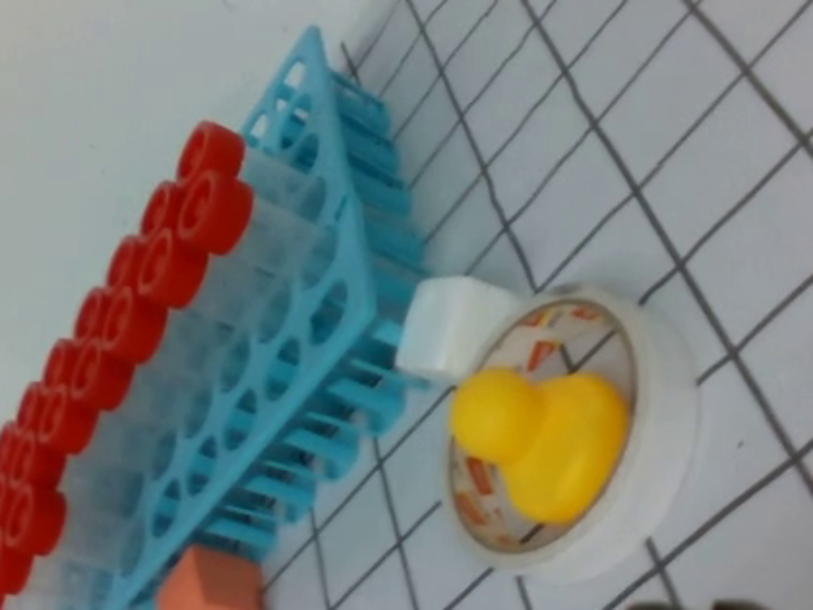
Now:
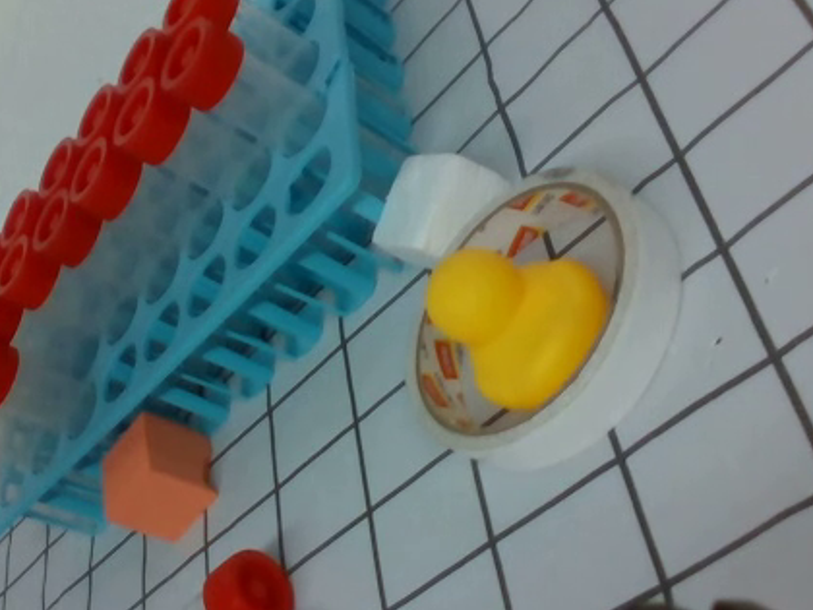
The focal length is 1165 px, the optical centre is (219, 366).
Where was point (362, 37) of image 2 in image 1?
[368, 167]
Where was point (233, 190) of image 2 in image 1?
[257, 325]
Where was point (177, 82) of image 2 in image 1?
[193, 231]
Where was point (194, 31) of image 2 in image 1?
[205, 183]
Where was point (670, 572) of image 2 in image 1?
out of view
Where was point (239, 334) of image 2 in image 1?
[277, 462]
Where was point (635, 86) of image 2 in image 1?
[631, 199]
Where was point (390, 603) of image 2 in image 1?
out of view
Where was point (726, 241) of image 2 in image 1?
[736, 345]
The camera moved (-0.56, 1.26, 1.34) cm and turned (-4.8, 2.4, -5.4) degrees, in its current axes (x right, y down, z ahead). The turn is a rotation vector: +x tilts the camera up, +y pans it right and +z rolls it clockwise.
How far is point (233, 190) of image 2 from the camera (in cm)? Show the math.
In image 1: (257, 325)
Lens distortion: small
Without the rotation = (257, 325) rotated by (4.8, -2.4, 5.4) degrees = (217, 228)
Disparity in y = 228 - 190 = 38 px
Pixels from centre = 228 - 366 = -138 px
Depth = (focal length · move down - pixels from centre · move ahead) / disparity = (1165 · 1.26 - (-138) · 1.34) / 38 = (1467.9 - (-184.92)) / 38 = 1652.82 / 38 = 43.5 cm
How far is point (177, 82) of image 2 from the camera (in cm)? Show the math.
In image 1: (193, 231)
Lens distortion: small
Without the rotation = (193, 231) rotated by (4.8, -2.4, 5.4) degrees = (161, 127)
Disparity in y = 127 - 82 = 45 px
Pixels from centre = 127 - 366 = -239 px
Depth = (focal length · move down - pixels from centre · move ahead) / disparity = (1165 · 1.26 - (-239) · 1.34) / 45 = (1467.9 - (-320.26)) / 45 = 1788.16 / 45 = 39.7 cm
